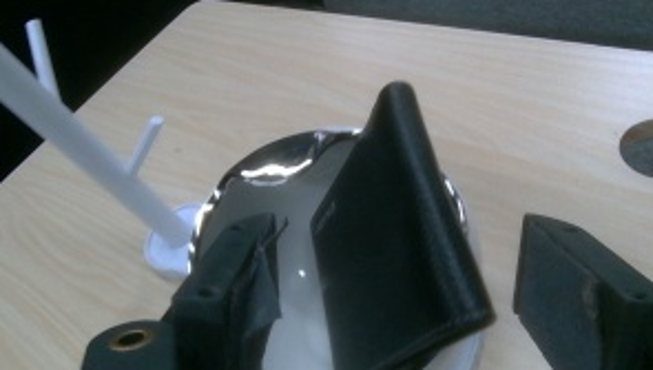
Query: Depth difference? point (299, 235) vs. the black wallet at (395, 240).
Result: 74 millimeters
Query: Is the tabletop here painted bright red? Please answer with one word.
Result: No
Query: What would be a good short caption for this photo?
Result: Gripper reaching for a black wallet
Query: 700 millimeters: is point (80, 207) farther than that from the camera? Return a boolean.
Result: false
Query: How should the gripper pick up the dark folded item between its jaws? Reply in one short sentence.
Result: Close the jaws gently on its two flat sides and lift it straight up.
